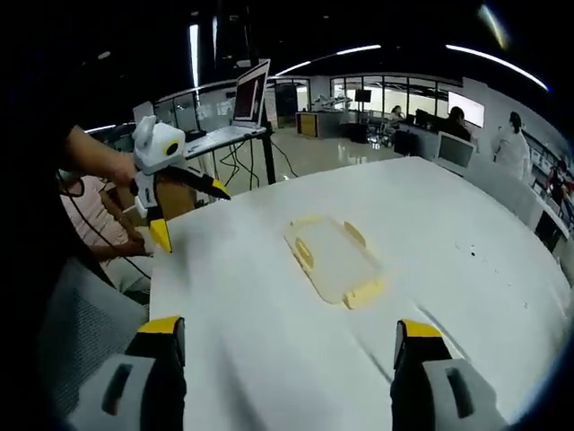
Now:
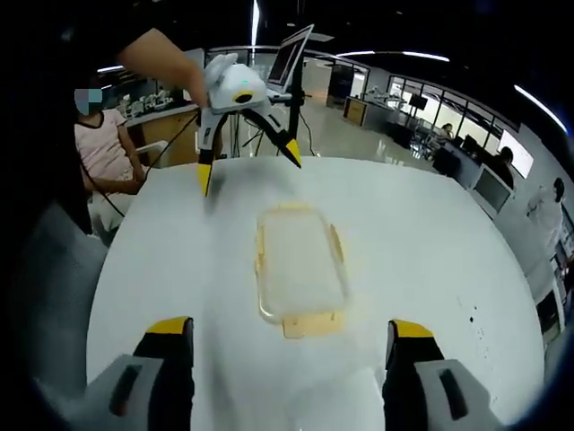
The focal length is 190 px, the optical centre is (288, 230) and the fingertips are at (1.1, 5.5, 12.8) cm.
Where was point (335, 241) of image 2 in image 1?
[353, 232]
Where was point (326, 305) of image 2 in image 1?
[365, 280]
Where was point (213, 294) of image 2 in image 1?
[277, 301]
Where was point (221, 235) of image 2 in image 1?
[258, 257]
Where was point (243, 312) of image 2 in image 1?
[307, 304]
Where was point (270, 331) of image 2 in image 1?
[335, 309]
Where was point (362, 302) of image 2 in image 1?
[391, 268]
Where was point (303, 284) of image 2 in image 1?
[344, 269]
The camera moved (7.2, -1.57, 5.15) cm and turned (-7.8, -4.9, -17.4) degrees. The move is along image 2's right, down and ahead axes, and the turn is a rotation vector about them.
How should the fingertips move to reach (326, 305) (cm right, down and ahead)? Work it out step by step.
In image 1: (365, 280)
Lens distortion: too large to triangulate
Depth ≈ 20.2 cm
Right of the camera ≈ 4.4 cm
Down from the camera ≈ 8.7 cm
Offset = (right, down, depth) - fingertips = (4.4, 8.7, 20.2) - (1.1, 5.5, 12.8) = (3.3, 3.2, 7.4) cm
If I closed now, would that point be between the fingertips? no
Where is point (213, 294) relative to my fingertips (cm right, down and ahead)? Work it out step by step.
In image 1: (277, 301)
Lens distortion: too large to triangulate
Depth ≈ 19.8 cm
Right of the camera ≈ -8.7 cm
Down from the camera ≈ 7.5 cm
Offset = (right, down, depth) - fingertips = (-8.7, 7.5, 19.8) - (1.1, 5.5, 12.8) = (-9.8, 2.0, 7.0) cm
If I closed now, would that point be between the fingertips? no
